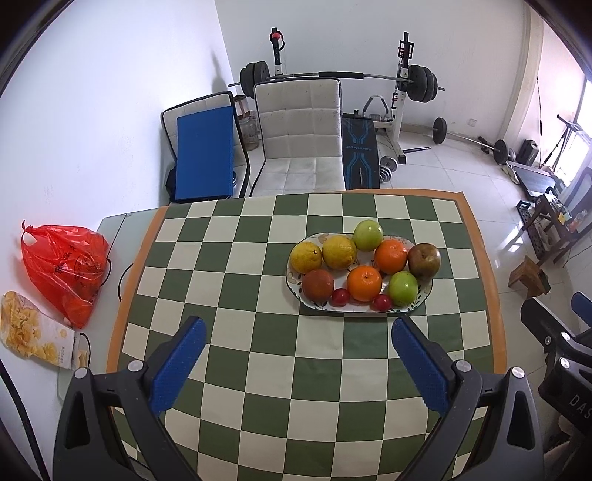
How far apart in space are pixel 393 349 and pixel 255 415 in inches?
10.40

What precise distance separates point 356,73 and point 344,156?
2.303ft

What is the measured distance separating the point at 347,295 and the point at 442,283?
210 mm

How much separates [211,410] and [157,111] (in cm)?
126.5

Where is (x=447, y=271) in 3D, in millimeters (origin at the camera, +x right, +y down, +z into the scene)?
(315, 43, 406)

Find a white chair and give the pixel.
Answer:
(300,137)

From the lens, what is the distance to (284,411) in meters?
0.31

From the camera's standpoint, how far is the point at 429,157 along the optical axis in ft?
5.63

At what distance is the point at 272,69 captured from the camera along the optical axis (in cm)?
144.5

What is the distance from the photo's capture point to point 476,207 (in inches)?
54.22

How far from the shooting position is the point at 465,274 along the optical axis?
395 mm

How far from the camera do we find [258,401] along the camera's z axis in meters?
0.32

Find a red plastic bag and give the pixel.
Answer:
[63,266]

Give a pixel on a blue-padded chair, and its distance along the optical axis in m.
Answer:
(204,155), 0.922 m

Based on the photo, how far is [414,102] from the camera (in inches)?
65.70

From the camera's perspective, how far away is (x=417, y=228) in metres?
0.47

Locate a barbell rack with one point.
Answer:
(403, 80)

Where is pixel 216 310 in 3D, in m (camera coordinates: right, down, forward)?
(-0.159, 0.117, 0.413)

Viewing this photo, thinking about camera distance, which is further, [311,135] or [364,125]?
[364,125]

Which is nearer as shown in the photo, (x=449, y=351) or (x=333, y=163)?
(x=449, y=351)

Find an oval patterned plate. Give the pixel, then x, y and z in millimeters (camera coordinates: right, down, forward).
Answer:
[426, 292], at (234, 77, 364)

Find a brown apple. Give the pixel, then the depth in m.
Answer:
(424, 261), 0.339 m

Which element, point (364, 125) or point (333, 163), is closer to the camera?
point (333, 163)
